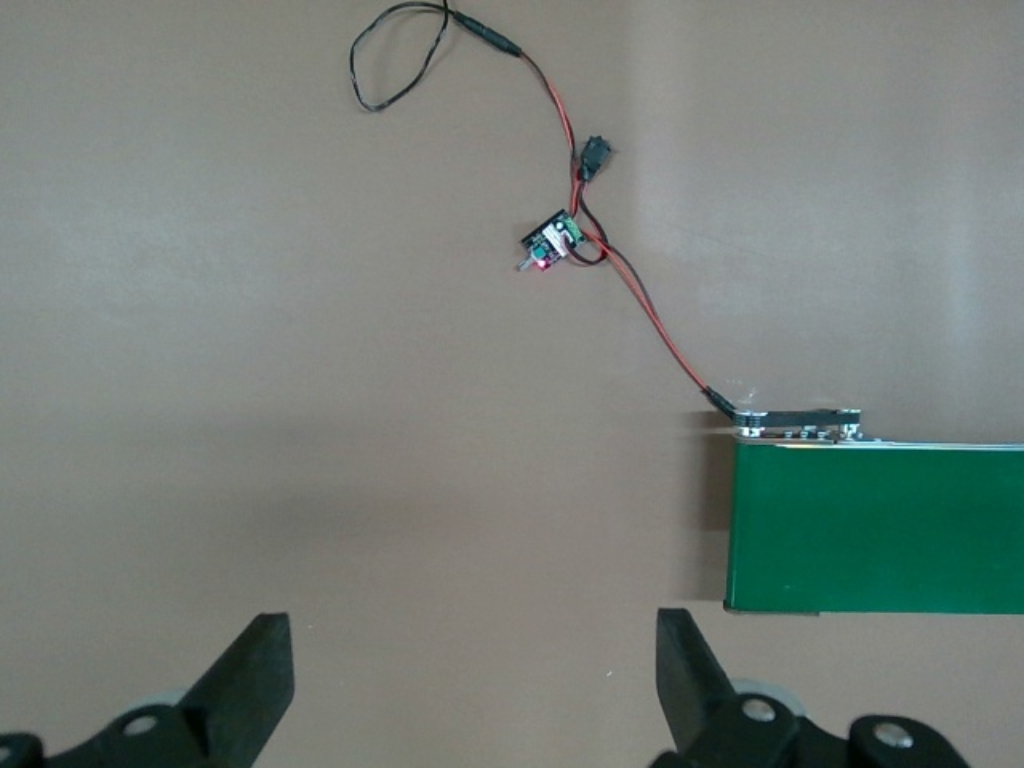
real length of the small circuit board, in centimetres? That's around 6.4 centimeters.
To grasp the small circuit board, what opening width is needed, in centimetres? That'd be about 3.5 centimeters.
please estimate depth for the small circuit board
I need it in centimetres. Roughly 56.8 centimeters.
